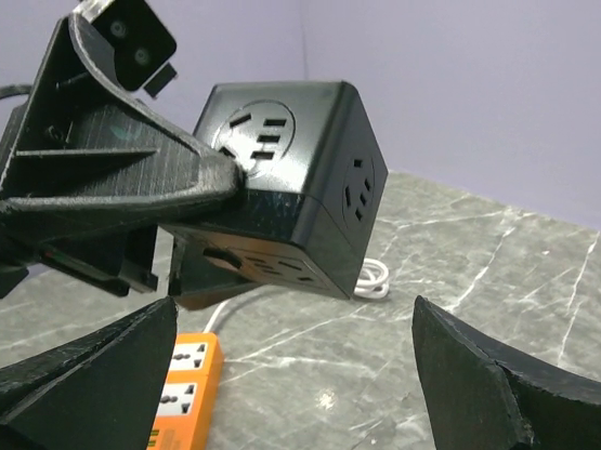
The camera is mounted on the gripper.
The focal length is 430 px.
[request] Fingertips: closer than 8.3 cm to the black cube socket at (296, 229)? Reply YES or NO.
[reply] YES
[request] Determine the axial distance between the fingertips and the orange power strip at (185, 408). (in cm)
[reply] approx. 5.2 cm
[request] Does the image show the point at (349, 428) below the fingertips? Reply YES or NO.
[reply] YES
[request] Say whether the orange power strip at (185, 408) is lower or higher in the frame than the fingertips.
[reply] lower
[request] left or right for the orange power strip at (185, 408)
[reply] left
